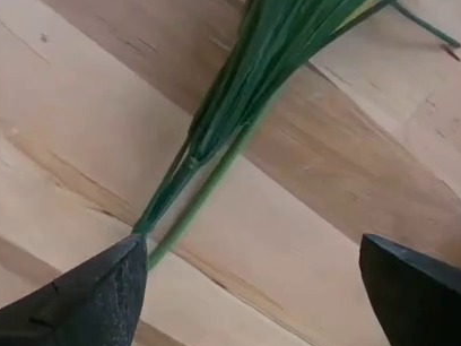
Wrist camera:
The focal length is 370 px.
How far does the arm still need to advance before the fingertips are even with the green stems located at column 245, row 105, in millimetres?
51
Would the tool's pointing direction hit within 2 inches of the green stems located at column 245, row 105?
yes
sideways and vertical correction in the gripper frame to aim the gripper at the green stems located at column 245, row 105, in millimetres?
left by 3, up by 33
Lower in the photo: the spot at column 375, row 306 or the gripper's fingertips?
the spot at column 375, row 306
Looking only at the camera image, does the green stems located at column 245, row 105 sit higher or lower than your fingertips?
higher
